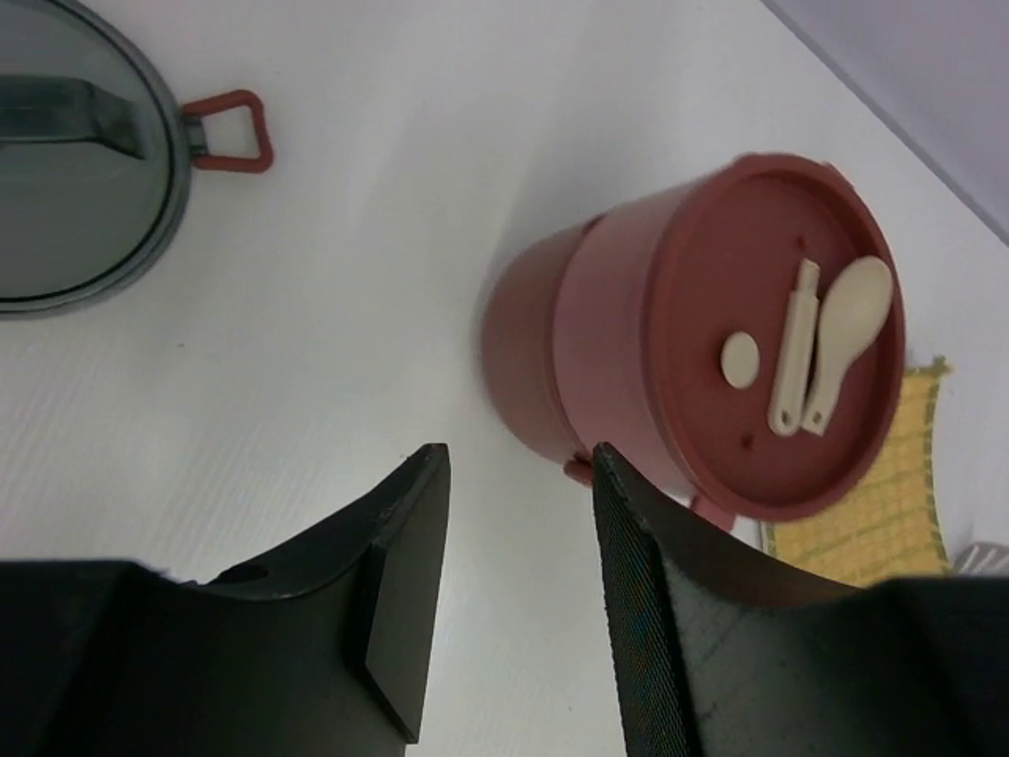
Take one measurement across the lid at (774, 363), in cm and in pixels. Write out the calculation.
Physical size ≈ 14.0 cm
Edge pixels: (774, 156), (774, 518)
Size in pixels = 518 − 156 = 362 px
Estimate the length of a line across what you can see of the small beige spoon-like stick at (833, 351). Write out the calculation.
Physical size ≈ 7.0 cm
Edge pixels: (804, 411), (879, 261)
Size in pixels = √((879 − 804)² + (411 − 261)²) = 168 px
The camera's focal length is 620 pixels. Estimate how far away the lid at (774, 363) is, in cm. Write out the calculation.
Depth = focal length × physical size / size in pixels = 620 × 14.0 / 362 = 24.0 cm
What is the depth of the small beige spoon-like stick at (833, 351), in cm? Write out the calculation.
Depth = focal length × physical size / size in pixels = 620 × 7.0 / 168 = 25.8 cm
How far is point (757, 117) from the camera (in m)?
0.461
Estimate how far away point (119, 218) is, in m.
0.269
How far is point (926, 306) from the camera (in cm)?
56.0
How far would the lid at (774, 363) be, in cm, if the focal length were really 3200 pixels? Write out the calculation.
Depth = focal length × physical size / size in pixels = 3200 × 14.0 / 362 = 123.8 cm
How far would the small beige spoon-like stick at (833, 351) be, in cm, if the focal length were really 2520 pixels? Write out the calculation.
Depth = focal length × physical size / size in pixels = 2520 × 7.0 / 168 = 105.0 cm
